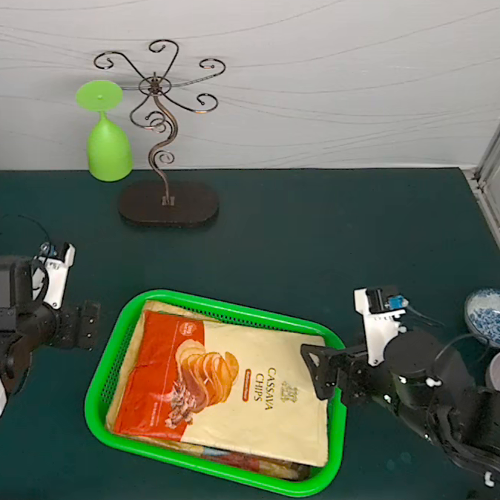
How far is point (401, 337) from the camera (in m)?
0.576
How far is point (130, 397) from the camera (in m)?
0.790
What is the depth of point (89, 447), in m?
0.779
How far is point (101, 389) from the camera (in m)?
0.827
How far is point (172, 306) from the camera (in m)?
0.906
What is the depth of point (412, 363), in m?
0.542
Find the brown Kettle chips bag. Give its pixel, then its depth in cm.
(266, 466), 78.8 cm
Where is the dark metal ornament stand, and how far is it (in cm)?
(145, 204), 117.1 cm
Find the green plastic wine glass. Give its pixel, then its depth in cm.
(110, 164), 98.8 cm
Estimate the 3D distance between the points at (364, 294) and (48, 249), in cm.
40.5
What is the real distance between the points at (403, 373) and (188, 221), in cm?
65.5
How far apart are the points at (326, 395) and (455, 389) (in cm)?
17.7
